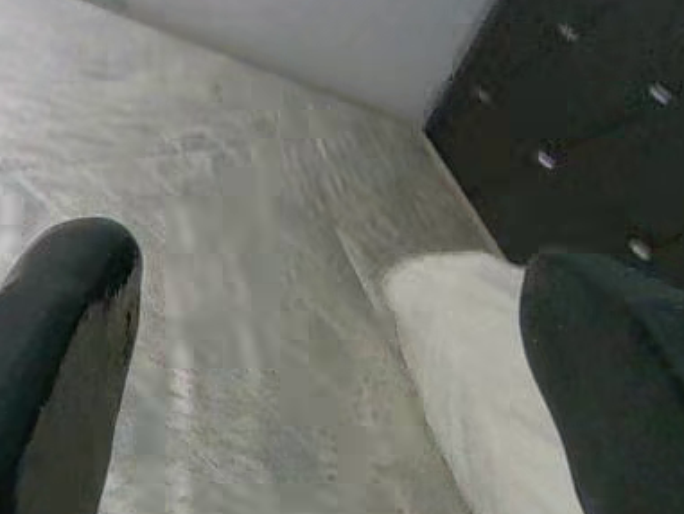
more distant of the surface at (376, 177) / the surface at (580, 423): The surface at (376, 177).
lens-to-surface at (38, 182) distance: 763 mm.
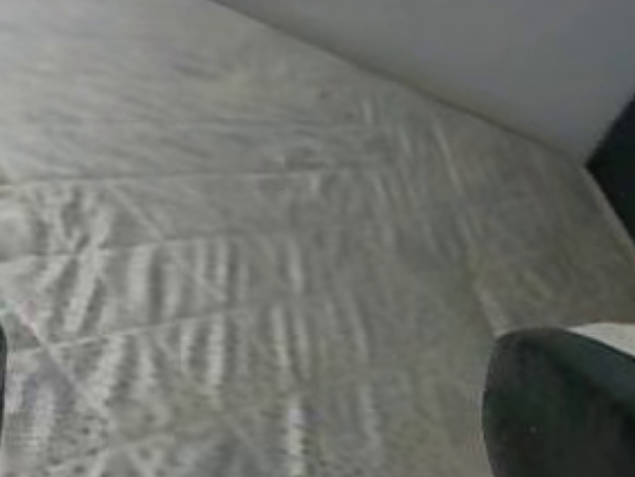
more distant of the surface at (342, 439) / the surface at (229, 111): The surface at (229, 111).
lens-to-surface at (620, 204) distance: 1415 mm.
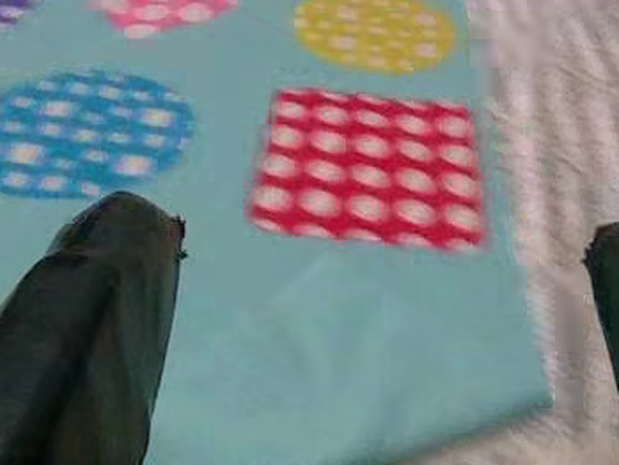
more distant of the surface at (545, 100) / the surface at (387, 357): The surface at (545, 100).
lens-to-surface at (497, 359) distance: 344 mm.
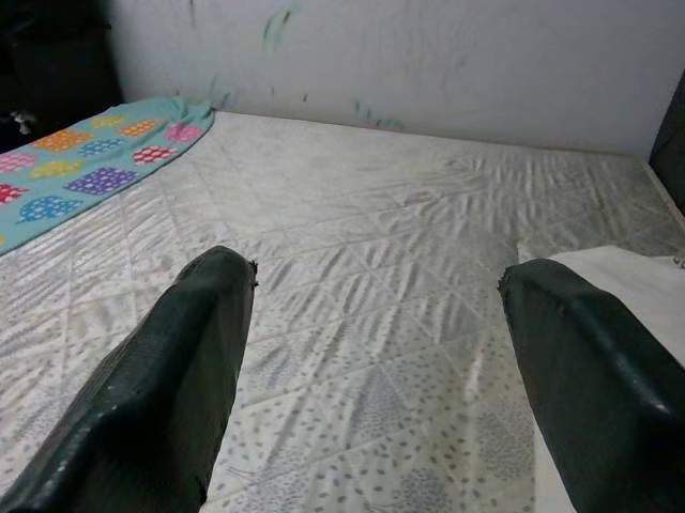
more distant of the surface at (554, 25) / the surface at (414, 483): The surface at (554, 25).
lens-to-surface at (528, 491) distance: 450 mm.
